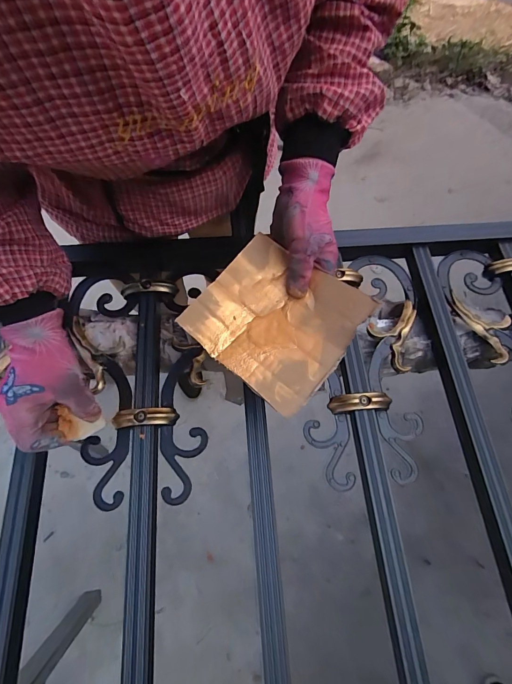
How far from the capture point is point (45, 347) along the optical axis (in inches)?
12.76

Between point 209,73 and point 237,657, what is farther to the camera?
point 237,657

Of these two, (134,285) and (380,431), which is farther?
(134,285)

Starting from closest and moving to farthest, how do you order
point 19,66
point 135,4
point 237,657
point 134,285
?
point 135,4, point 19,66, point 134,285, point 237,657

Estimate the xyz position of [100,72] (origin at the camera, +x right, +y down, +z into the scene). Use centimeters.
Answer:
(-9.9, -17.1, 20.8)

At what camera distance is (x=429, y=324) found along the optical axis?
0.465 metres

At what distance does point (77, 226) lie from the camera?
0.462m

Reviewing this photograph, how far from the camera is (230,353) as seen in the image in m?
0.336

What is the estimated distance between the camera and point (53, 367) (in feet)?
1.068

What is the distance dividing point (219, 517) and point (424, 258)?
91.8 centimetres

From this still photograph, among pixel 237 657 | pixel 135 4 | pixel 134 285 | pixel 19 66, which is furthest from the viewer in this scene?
pixel 237 657

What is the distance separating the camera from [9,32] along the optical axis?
0.176 meters

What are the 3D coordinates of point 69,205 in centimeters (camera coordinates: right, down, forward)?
(-24.2, -17.8, 42.5)

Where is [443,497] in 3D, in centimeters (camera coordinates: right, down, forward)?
(63.7, 52.7, 113.5)

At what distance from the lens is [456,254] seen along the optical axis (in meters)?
0.506

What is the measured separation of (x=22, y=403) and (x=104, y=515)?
88.9 cm

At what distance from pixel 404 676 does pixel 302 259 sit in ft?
1.369

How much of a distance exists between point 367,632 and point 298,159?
1.296m

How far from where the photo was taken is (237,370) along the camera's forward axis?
1.079ft

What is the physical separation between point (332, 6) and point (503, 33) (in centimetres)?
249.8

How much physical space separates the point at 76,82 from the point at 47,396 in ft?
0.858

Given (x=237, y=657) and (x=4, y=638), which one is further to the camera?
(x=237, y=657)

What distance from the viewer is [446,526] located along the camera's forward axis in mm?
1106
